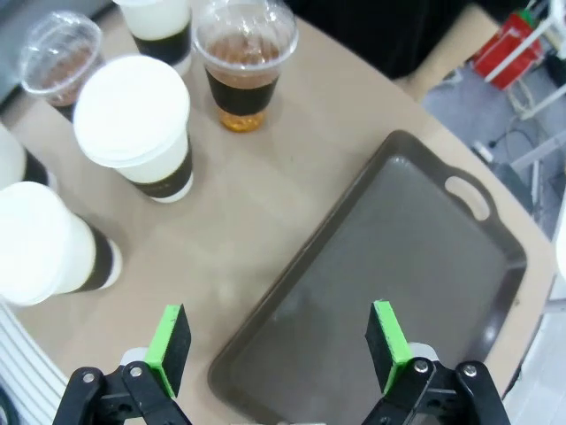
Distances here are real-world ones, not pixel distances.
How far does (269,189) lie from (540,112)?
2.56 m

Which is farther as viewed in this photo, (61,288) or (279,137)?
(279,137)

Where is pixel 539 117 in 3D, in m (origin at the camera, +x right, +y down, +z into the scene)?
(1.919, -0.777, 1.771)

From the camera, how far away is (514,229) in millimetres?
415

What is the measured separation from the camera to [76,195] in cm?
33.6

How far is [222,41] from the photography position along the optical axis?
0.23 m

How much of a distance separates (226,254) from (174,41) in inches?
9.97

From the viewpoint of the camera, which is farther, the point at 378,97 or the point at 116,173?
the point at 378,97

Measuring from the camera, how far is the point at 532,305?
1.298ft

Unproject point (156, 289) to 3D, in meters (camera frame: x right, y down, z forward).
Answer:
(-0.140, 0.075, 0.330)

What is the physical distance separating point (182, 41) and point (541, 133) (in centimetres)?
249.0

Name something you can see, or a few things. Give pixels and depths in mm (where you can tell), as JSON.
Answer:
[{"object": "clear cup", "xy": [246, 62]}, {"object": "white cup", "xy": [135, 124], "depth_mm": 195}]

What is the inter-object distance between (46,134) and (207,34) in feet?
0.96

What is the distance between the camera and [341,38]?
47.5 cm

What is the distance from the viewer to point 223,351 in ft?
0.98

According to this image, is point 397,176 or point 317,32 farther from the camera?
point 317,32

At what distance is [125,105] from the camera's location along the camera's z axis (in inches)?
7.70

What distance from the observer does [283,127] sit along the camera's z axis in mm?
391
